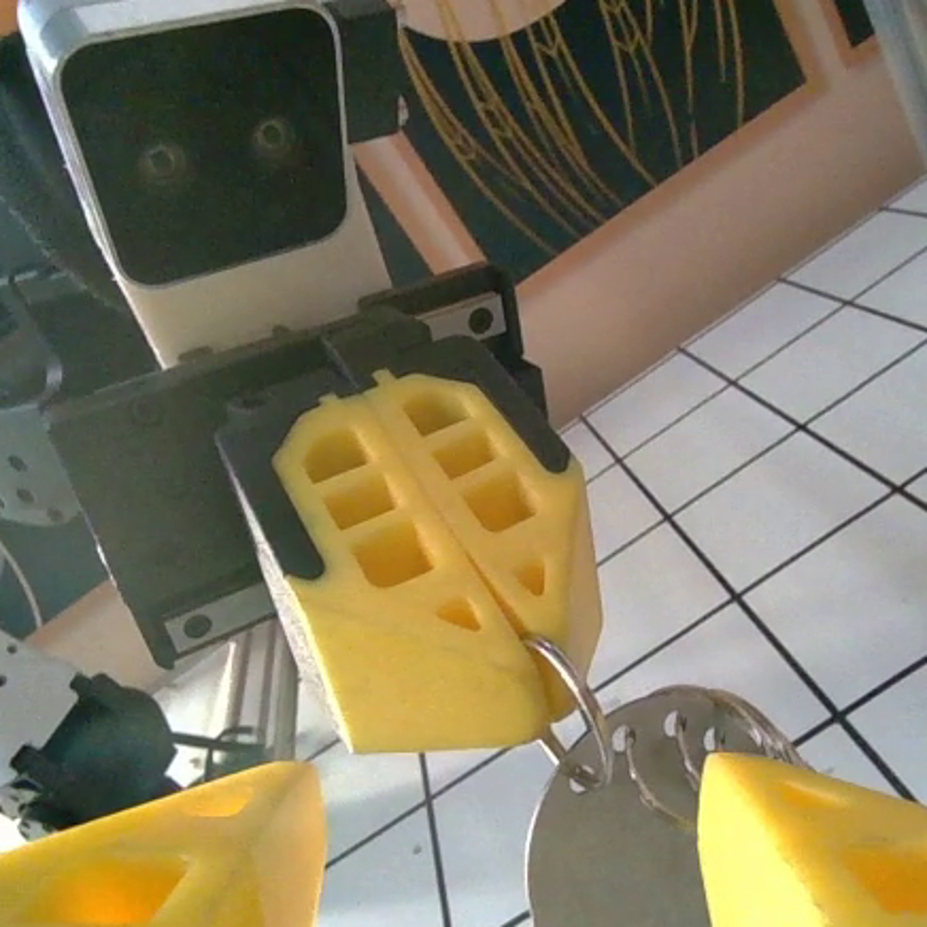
The gripper is lined up with the flat silver key at pixel [632, 868] once it moves 0.020 meters right and 0.042 meters down.
Along the gripper's pointing direction, the flat silver key at pixel [632, 868] lies ahead of the fingertips by 0.026 meters.
